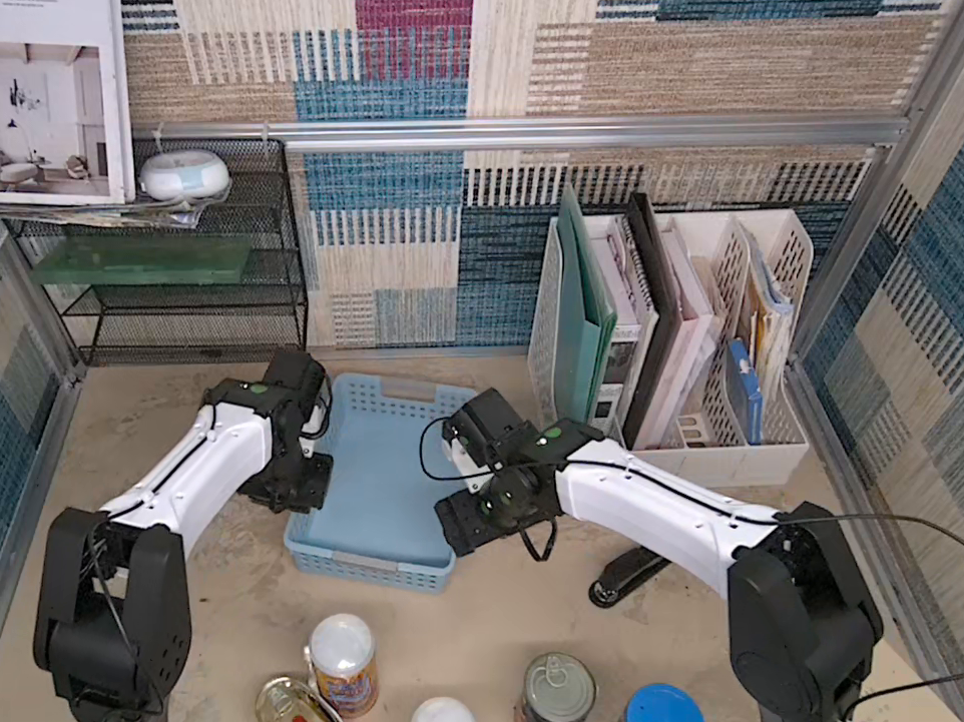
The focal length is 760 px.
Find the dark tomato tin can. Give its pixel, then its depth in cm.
(559, 693), 78.4 cm
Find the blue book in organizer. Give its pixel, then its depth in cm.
(739, 352), 97.6 cm
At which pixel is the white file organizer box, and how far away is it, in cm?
(691, 322), 83.7 cm
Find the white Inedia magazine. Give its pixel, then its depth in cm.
(41, 88), 79.4 cm
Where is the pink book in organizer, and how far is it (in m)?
(682, 390), 0.993 m
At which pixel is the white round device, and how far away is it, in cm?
(173, 174), 87.1 cm
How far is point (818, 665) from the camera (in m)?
0.52
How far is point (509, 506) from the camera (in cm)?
76.3
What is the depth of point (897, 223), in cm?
102.1
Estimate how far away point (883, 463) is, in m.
1.07
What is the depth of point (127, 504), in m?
0.56
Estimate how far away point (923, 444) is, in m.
0.98
